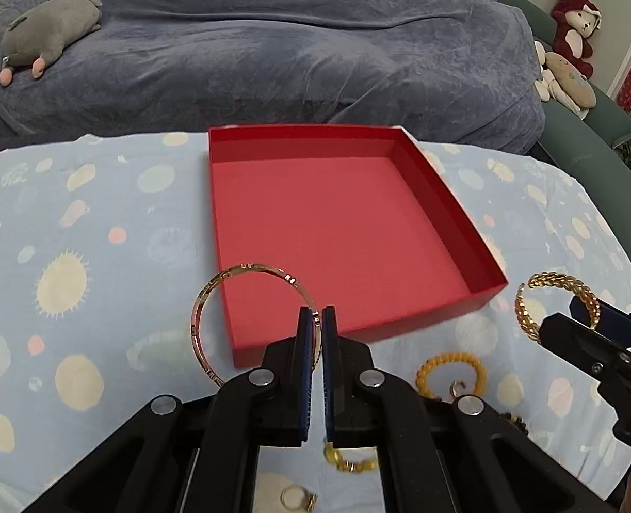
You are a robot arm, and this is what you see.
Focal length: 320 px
more distant: pixel <142, 423> or the blanket-covered sofa at pixel <265, 27> ... blanket-covered sofa at pixel <265, 27>
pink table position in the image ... not in this picture
camera range to the red box at pixel <451, 202> (cm) ... 32
spotted blue cloth pixel ... <59, 233>
pixel <134, 308> depth from viewpoint (cm) ... 23
